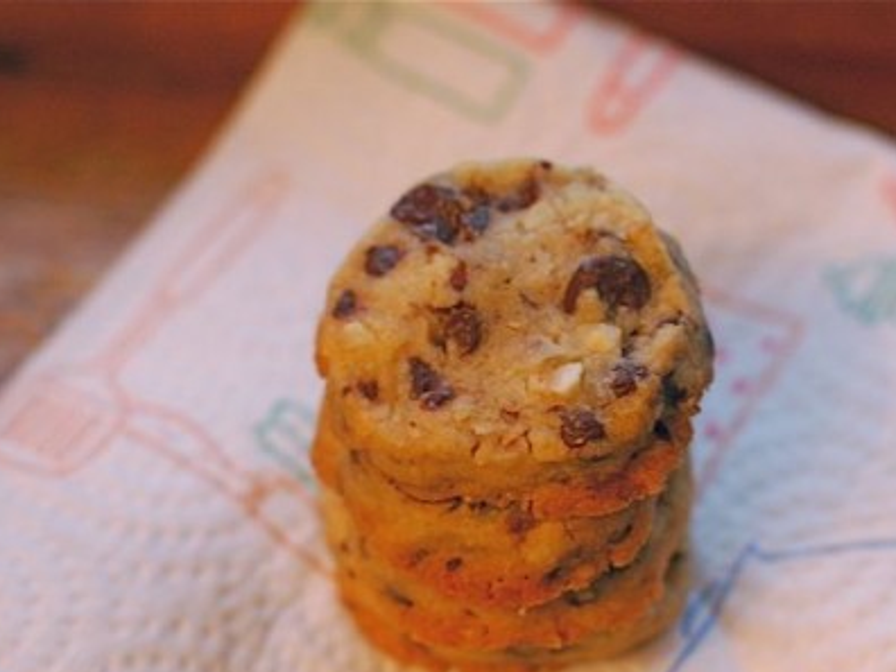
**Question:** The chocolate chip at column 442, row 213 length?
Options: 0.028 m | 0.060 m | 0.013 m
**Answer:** 0.013 m

